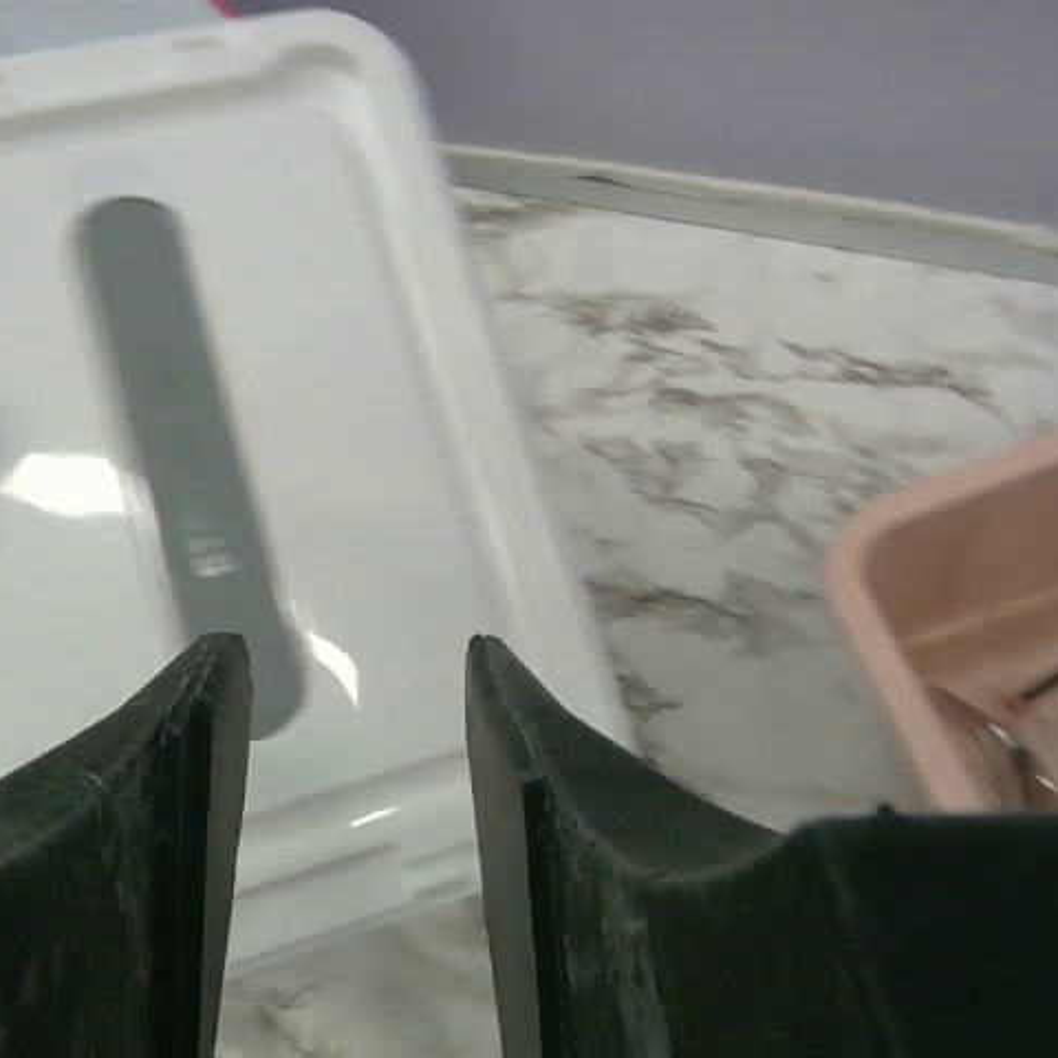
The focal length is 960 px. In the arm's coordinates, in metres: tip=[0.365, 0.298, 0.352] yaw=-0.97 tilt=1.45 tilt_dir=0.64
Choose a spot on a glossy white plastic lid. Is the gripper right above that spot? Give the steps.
Glossy white plastic lid: pixel (120, 232)
Spot straight below the gripper: (648, 965)
Offset right in the image ≈ -0.100 m
Offset up in the image ≈ 0.184 m
Image right, in the arm's axes = (cos(yaw), sin(yaw)) = (cos(-0.97), sin(-0.97)) = (0.565, -0.825)
Image up, in the arm's axes = (-sin(yaw), cos(yaw)) = (0.825, 0.565)
Move = offset right × image right + offset up × image up = -0.100 × (0.565, -0.825) + 0.184 × (0.825, 0.565) = (0.095, 0.186) m
Target = tip + move = (0.365, 0.298) + (0.095, 0.186) = (0.460, 0.484) m
Length of the move = √(0.095² + 0.186²) = 0.209 m
Lined up (within 0.02 m)? 0.209 ≥ 0.02, so no
